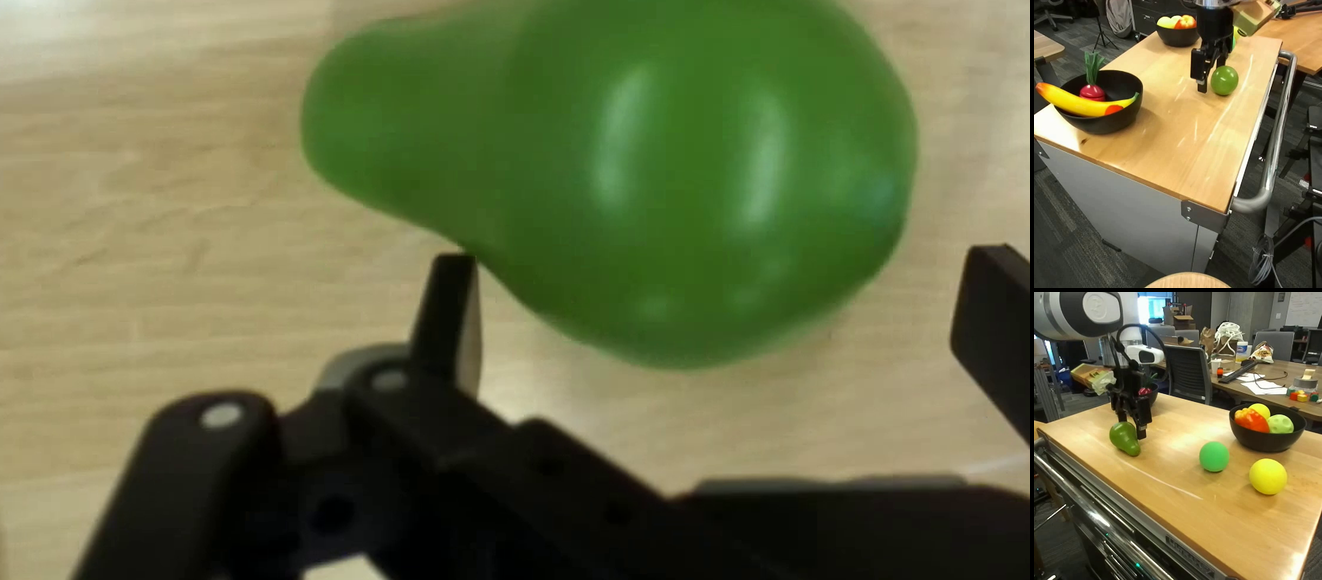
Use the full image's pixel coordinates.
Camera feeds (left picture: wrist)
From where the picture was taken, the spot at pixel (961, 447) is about 19.1 centimeters away.
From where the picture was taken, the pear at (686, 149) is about 11.7 centimeters away.
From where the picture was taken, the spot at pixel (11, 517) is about 21.8 centimeters away.
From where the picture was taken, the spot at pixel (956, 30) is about 15.7 centimeters away.
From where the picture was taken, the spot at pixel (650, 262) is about 12.2 centimeters away.
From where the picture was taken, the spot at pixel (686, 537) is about 7.7 centimeters away.
